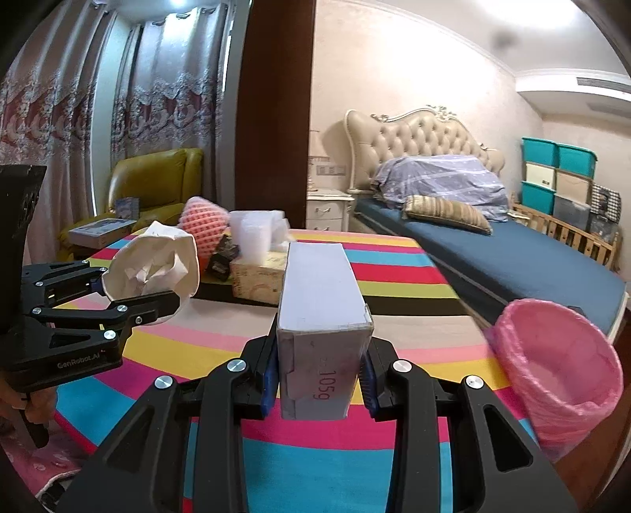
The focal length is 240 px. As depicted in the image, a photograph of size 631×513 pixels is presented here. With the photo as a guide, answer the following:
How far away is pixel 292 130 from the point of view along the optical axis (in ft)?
2.557

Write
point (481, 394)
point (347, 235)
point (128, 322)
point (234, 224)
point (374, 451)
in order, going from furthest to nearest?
point (347, 235), point (234, 224), point (374, 451), point (128, 322), point (481, 394)

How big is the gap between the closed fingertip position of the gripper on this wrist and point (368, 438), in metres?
0.101

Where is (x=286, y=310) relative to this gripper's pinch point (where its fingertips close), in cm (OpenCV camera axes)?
(-1.3, -1.8, -3.9)

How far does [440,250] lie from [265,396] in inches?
43.67

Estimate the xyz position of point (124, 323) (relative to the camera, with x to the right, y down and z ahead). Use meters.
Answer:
(-0.110, 0.035, 0.102)

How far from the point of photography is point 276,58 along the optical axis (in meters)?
0.653

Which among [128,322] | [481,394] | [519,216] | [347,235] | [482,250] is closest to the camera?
[481,394]

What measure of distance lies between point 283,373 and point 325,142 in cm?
211.5

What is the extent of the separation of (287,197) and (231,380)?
856mm

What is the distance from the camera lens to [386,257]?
46.9cm

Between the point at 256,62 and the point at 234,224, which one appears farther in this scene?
the point at 256,62

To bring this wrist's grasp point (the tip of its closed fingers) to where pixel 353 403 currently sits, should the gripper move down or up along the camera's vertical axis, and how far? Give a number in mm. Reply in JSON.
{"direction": "down", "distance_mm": 80}

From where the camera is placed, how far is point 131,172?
4.315ft

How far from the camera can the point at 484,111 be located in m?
2.006

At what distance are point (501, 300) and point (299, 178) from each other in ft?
2.784

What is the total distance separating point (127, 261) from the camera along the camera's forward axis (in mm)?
125

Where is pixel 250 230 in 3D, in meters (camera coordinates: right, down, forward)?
(-0.078, -0.035, 0.272)

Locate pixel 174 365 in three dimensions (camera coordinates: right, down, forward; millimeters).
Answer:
(-141, 102, 192)

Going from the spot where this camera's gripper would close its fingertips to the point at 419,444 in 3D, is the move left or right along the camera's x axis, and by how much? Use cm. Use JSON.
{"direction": "right", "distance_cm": 2.4}

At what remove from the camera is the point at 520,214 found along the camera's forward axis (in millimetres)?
2320

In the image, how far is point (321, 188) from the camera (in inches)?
81.16

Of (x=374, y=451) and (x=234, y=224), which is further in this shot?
(x=234, y=224)

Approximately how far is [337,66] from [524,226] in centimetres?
225.6

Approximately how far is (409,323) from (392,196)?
4.982 feet

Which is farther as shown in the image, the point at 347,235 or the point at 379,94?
the point at 379,94

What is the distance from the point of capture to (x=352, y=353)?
8.7 cm
